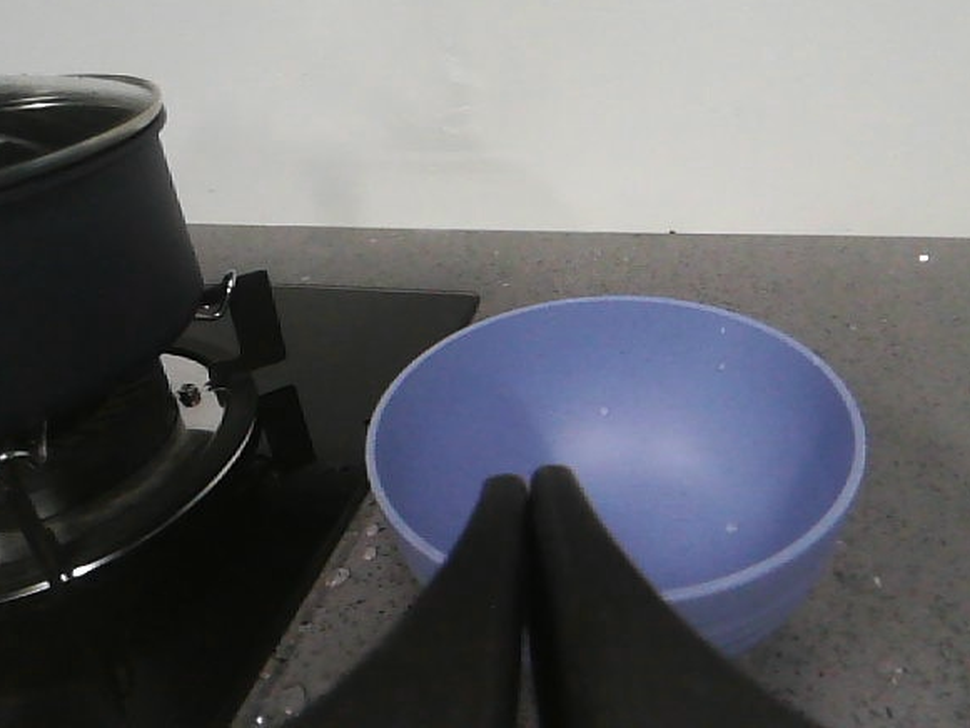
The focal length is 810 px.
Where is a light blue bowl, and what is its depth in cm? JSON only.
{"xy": [710, 436], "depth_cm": 30.8}
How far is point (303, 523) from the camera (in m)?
0.318
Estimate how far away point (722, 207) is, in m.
0.543
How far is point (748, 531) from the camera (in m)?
0.278
